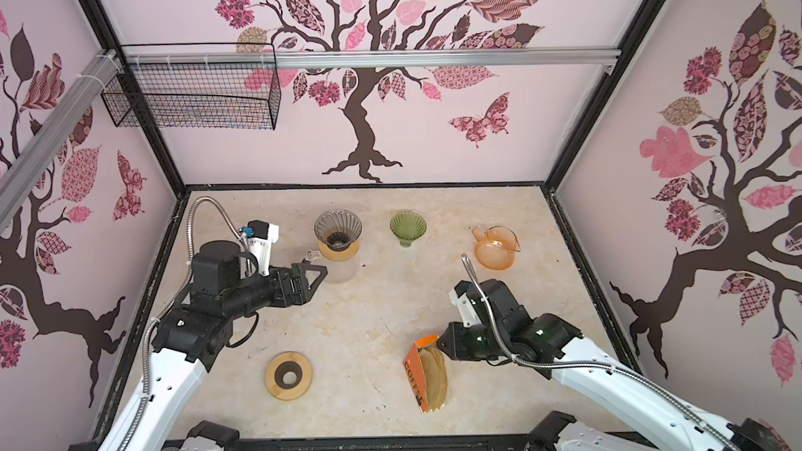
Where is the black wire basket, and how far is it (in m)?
(238, 86), 0.962 m
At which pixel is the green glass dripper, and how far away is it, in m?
(408, 225), 1.075 m
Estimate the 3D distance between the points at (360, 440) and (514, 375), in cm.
36.8
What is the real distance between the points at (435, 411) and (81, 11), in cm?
111.2
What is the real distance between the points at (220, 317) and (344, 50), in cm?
69.7
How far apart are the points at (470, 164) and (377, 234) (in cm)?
39.3
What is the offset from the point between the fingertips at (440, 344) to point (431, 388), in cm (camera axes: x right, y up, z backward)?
-1.9, -8.9, 0.3
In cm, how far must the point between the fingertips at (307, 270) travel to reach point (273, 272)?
10.9
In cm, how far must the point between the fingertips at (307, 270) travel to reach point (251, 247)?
13.0
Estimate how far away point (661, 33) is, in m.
0.862
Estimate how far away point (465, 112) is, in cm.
109.5
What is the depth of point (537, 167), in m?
1.255
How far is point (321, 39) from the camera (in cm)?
92.4
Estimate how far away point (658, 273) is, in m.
0.832
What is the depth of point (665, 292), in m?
0.851
